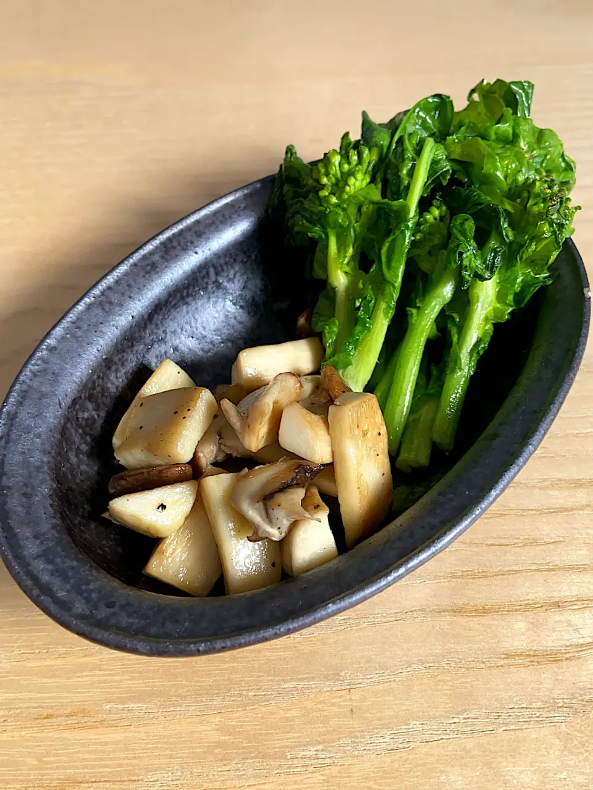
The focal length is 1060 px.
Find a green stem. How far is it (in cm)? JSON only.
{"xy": [392, 284], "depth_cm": 33.6}
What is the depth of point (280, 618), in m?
0.265
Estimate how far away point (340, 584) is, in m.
0.270
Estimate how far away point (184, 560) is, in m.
0.300
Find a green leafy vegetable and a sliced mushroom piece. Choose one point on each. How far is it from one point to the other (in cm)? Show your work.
Green leafy vegetable: at (426, 247), depth ≈ 33.8 cm
Sliced mushroom piece: at (361, 463), depth ≈ 29.7 cm
Gap across the image ≈ 7.0 cm
Depth gap = 33.8 - 29.7 = 4.1 cm
Straight-line distance = √(gap across the image² + depth gap²) = √(7.0² + 4.1²) = 8.1 cm
